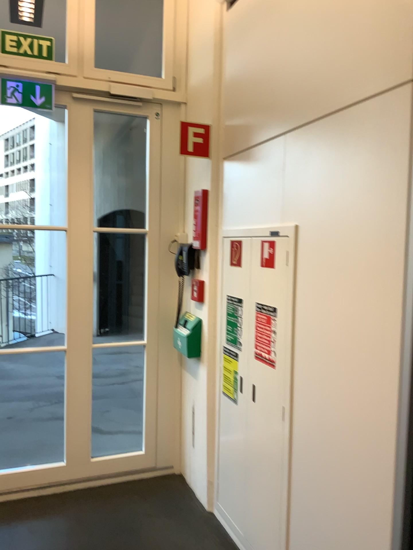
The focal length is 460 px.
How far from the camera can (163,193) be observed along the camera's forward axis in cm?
314

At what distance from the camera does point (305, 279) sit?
6.23 ft

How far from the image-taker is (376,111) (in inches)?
59.1

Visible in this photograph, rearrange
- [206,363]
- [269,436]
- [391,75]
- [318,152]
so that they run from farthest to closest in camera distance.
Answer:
1. [206,363]
2. [269,436]
3. [318,152]
4. [391,75]

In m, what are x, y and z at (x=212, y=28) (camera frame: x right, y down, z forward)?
(0.04, -1.41, 2.68)

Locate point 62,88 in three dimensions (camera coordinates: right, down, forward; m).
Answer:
(-0.90, -1.13, 2.87)

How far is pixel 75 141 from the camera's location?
9.60 feet

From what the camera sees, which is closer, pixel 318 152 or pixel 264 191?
pixel 318 152

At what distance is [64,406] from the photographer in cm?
306

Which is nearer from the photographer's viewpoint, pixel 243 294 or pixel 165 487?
pixel 243 294

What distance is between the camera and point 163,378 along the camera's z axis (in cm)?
321

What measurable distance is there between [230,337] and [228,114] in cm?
127

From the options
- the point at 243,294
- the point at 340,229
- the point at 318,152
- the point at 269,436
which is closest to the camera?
the point at 340,229

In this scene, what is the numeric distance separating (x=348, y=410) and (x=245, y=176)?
129cm

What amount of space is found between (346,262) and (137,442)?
2.79m

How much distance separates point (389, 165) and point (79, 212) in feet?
6.77

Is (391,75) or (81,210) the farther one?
(81,210)

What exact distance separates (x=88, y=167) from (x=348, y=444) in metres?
2.26

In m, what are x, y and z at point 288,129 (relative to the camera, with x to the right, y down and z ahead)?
(0.36, -0.61, 2.01)

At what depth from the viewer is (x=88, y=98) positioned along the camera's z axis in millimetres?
2939

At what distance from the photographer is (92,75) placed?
294 cm

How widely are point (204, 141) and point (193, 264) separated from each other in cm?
79

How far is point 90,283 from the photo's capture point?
9.98ft
